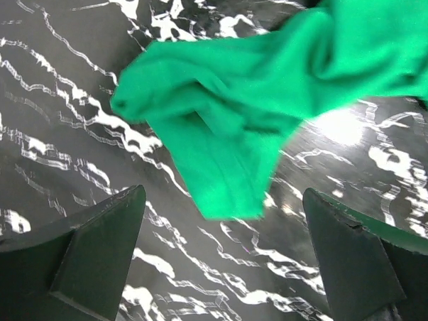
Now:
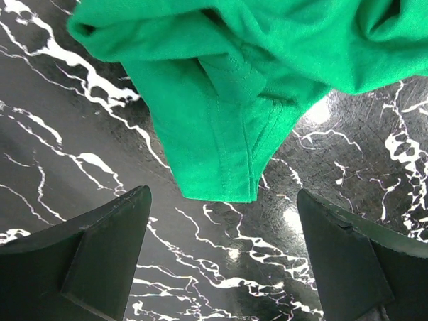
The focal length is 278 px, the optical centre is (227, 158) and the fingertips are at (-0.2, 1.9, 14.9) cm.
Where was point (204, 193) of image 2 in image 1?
[218, 212]
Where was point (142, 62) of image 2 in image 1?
[159, 118]
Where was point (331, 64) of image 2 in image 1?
[288, 101]
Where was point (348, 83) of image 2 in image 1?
[306, 113]
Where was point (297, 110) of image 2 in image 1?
[282, 137]
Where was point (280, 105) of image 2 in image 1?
[266, 135]
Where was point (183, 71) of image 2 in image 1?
[187, 119]
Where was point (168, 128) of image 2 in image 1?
[183, 163]
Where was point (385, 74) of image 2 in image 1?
[335, 101]
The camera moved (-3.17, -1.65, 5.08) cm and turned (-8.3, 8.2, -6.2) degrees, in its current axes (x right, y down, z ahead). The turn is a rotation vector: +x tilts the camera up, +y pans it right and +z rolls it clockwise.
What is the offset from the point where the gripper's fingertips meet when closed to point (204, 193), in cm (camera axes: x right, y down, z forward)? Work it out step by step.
Same point in image 1: (218, 212)
Lens distortion: small
With the camera's turn undone = (218, 212) rotated by (8.3, -8.2, 6.2) degrees = (175, 168)
Parallax in x = 175 - 204 = -29 px
Pixels from centre = 175 - 227 = -52 px
Depth = (focal length × move right - pixels from centre × move ahead) / parallax = (278 × (-3.17) - (-52) × 5.08) / (-29) = (-881.26 - (-264.16)) / (-29) = -617.1 / (-29) = 21.3 cm
Right of the camera = (x - centre x) × depth / focal length = (204 - 227) × 21.3 / 278 = -1.8 cm
Down from the camera = (y - centre y) × depth / focal length = (193 - 158) × 21.3 / 278 = 2.7 cm
From the fingertips = (right, down, depth) - fingertips = (-1.8, 2.7, 21.3) - (-0.2, 1.9, 14.9) = (-1.6, 0.8, 6.4) cm
Between the fingers? no
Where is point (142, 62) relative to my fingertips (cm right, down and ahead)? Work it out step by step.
Same point in image 1: (159, 118)
Lens distortion: small
With the camera's turn undone = (159, 118) rotated by (8.3, -8.2, 6.2) degrees = (119, 63)
Parallax in x = 119 - 142 = -23 px
Pixels from centre = 119 - 227 = -108 px
Depth = (focal length × move right - pixels from centre × move ahead) / parallax = (278 × (-3.17) - (-108) × 5.08) / (-23) = (-881.26 - (-548.64)) / (-23) = -332.62 / (-23) = 14.5 cm
Right of the camera = (x - centre x) × depth / focal length = (142 - 227) × 14.5 / 278 = -4.4 cm
Down from the camera = (y - centre y) × depth / focal length = (62 - 158) × 14.5 / 278 = -5.0 cm
From the fingertips = (right, down, depth) - fingertips = (-4.4, -5.0, 14.5) - (-0.2, 1.9, 14.9) = (-4.2, -6.9, -0.4) cm
Between the fingers? no
